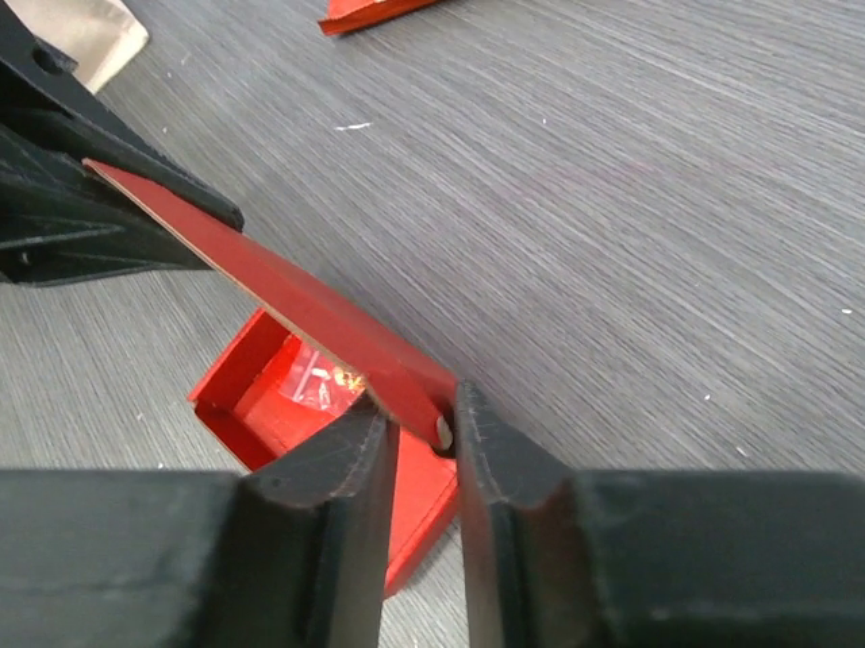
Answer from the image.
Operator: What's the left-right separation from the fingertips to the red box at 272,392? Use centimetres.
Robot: That's 7.7 centimetres left.
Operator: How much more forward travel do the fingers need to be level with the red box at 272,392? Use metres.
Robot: Approximately 0.058 metres.
